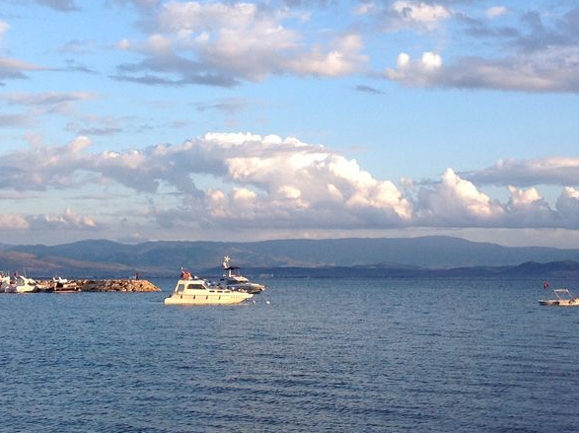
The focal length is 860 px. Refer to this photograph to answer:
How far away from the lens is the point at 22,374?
3089 inches

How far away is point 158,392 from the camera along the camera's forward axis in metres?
66.3

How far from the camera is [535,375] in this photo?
73.1 meters

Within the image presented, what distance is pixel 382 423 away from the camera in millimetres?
52867

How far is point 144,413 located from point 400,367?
30769mm

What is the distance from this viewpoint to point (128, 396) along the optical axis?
64639 millimetres

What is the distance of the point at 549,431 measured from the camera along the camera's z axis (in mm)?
49469

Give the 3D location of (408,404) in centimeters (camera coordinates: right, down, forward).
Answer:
(816, 1291, 5933)

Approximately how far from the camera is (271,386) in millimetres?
69181

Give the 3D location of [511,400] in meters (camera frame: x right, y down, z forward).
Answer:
(15.38, 12.80, 60.13)

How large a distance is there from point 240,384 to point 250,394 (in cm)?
512

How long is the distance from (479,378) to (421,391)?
29.1 ft

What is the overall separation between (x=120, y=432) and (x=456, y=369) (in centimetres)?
3688

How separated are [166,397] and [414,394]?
18.3 meters

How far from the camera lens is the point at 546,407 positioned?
5722cm

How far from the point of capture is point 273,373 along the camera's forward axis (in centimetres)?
7727

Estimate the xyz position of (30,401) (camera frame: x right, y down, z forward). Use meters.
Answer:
(-18.77, 13.43, 62.62)
